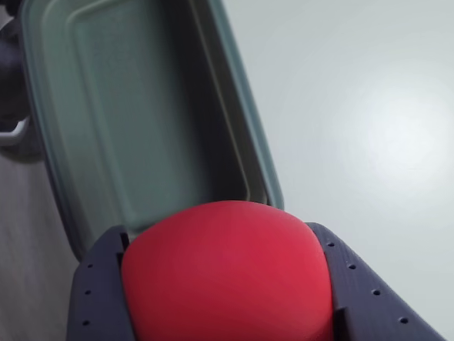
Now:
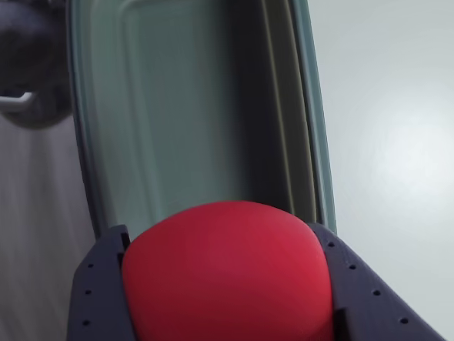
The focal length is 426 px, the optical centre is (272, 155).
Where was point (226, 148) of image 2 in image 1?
[171, 137]
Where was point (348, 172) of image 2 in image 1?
[290, 144]
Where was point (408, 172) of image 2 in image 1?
[351, 135]
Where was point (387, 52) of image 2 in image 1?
[312, 25]
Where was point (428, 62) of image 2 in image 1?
[355, 28]
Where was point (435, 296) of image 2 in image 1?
[404, 257]
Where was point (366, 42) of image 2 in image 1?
[291, 20]
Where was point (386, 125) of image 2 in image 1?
[321, 93]
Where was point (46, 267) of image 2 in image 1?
[57, 303]
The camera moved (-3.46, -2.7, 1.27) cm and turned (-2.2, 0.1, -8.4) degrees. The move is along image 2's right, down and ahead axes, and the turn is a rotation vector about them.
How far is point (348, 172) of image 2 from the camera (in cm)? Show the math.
Same point in image 1: (290, 144)
Lens distortion: small
Without the rotation = (290, 144) rotated by (2.2, -0.1, 8.4) degrees = (292, 130)
Shift in x = 292 - 348 = -56 px
Pixels from centre = 292 - 272 = 20 px
Depth = (focal length × move right - pixels from centre × move ahead) / shift = (426 × (-3.46) - 20 × 1.27) / (-56) = (-1473.96 - 25.4) / (-56) = -1499.36 / (-56) = 26.8 cm
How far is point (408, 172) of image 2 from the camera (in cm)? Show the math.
Same point in image 1: (351, 135)
Lens distortion: too large to triangulate
Depth ≈ 26.3 cm
